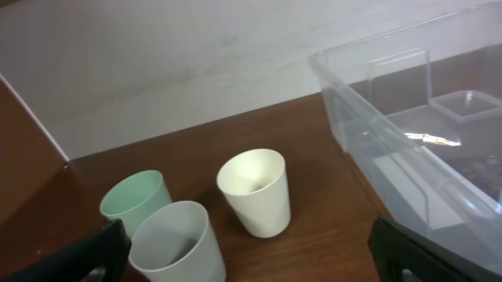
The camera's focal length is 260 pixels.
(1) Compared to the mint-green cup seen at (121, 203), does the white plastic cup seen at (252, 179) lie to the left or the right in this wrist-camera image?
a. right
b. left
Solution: a.
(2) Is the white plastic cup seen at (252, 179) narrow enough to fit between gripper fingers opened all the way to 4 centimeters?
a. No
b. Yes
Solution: a.
